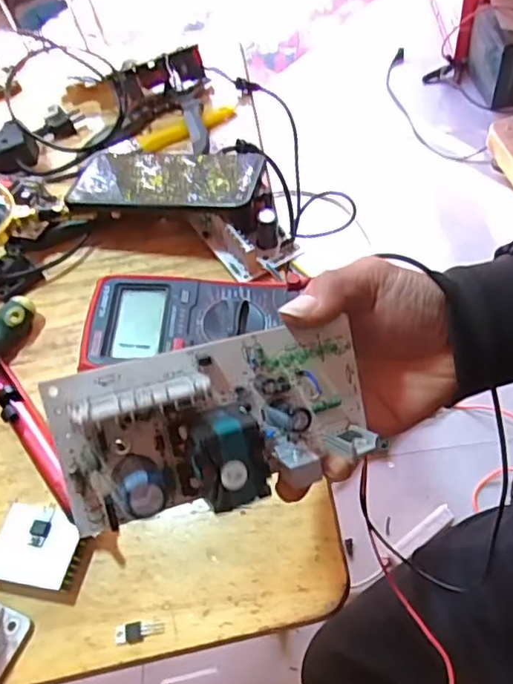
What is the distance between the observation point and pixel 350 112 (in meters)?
1.45

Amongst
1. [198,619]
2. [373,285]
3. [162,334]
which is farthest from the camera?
[162,334]

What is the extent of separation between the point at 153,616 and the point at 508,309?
293 mm

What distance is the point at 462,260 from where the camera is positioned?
1198 millimetres

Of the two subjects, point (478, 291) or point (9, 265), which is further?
point (9, 265)

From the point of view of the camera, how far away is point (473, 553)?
0.53 metres

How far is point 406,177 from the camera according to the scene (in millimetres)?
1356

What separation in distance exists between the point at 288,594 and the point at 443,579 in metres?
0.24

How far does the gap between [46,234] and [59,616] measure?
32.2 centimetres

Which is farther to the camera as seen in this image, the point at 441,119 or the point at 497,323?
the point at 441,119

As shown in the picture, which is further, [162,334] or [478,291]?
[162,334]

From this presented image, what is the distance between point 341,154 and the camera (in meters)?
1.39

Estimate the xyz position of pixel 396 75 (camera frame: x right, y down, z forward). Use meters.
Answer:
(0.387, -0.709, 1.526)

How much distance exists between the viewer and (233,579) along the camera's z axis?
0.39m

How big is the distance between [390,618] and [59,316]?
436 millimetres

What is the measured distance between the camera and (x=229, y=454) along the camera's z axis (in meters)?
0.25

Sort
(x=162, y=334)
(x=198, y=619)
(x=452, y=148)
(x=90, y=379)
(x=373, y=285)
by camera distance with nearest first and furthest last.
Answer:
(x=90, y=379) < (x=373, y=285) < (x=198, y=619) < (x=162, y=334) < (x=452, y=148)

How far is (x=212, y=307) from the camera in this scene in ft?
1.47

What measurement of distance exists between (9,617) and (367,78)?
1.50 m

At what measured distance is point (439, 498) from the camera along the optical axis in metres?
0.91

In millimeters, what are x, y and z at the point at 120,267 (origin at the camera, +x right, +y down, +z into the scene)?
(-113, -65, 541)

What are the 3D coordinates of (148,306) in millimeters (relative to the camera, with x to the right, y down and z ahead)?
(-75, -26, 457)

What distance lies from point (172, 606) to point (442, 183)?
3.922 ft
